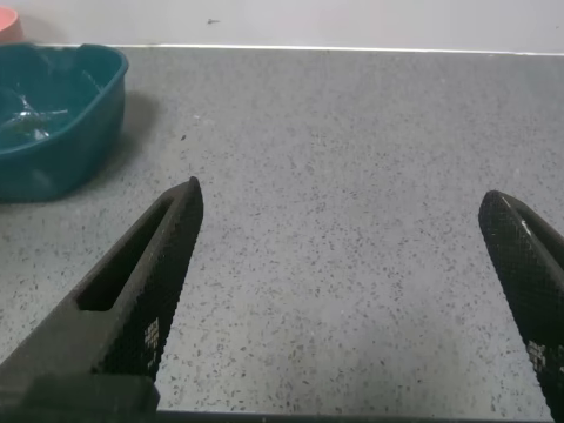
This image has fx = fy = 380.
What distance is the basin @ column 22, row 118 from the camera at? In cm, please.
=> 47.7 cm
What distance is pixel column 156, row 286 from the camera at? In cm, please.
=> 9.1 cm
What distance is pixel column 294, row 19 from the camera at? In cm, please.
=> 59.6 cm
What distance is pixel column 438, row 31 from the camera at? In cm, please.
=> 58.0 cm
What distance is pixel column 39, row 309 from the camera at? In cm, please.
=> 29.9 cm
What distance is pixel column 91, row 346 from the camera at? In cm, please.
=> 7.0 cm
